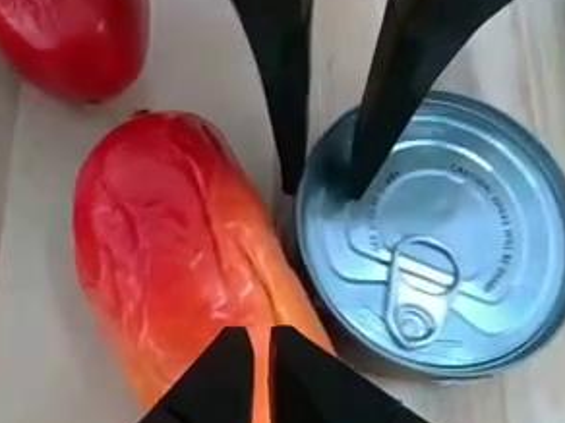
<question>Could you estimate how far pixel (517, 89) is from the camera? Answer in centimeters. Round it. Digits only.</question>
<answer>25</answer>
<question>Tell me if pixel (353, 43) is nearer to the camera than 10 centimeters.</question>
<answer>Nope</answer>
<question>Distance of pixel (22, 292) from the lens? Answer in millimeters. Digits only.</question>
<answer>185</answer>
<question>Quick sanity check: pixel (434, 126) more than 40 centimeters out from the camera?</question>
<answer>Nope</answer>
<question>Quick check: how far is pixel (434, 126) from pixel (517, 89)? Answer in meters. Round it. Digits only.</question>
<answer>0.06</answer>
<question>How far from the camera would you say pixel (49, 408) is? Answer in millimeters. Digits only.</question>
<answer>176</answer>
